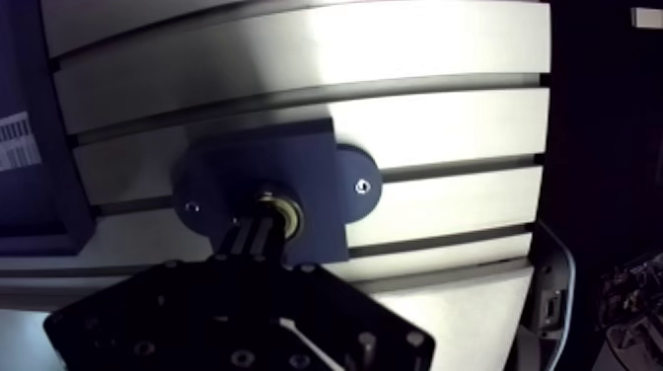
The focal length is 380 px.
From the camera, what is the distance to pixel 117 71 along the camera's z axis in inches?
7.00

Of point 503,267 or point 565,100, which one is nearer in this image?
point 503,267

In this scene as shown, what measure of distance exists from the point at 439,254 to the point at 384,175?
0.222 ft

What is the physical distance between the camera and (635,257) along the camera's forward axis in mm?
1457

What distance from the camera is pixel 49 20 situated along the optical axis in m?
0.159

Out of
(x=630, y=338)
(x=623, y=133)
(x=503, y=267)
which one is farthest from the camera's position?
(x=630, y=338)

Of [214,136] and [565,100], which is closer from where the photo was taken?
[214,136]

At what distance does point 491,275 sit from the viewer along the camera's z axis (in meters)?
0.236

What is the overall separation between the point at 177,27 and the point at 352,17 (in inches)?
3.60

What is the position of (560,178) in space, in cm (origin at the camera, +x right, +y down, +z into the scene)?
(88.7, -6.8, 124.0)

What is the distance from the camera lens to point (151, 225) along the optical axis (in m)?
0.224

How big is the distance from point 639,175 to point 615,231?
0.292 m

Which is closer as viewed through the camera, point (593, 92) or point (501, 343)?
point (501, 343)

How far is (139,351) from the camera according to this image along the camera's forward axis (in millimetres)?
80

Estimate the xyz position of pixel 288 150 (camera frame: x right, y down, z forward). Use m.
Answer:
(-0.019, -0.022, 0.180)

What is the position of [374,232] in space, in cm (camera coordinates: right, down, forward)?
(2.8, 2.2, 22.8)

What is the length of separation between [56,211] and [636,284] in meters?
2.143

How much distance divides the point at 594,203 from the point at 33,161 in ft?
5.669

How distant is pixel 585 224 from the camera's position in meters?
1.354

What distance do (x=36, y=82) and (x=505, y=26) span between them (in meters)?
0.262

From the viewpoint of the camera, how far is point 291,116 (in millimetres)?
195

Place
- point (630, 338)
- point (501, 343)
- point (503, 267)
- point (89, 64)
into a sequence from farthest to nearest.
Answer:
point (630, 338) → point (501, 343) → point (503, 267) → point (89, 64)

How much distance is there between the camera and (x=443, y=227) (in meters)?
0.228
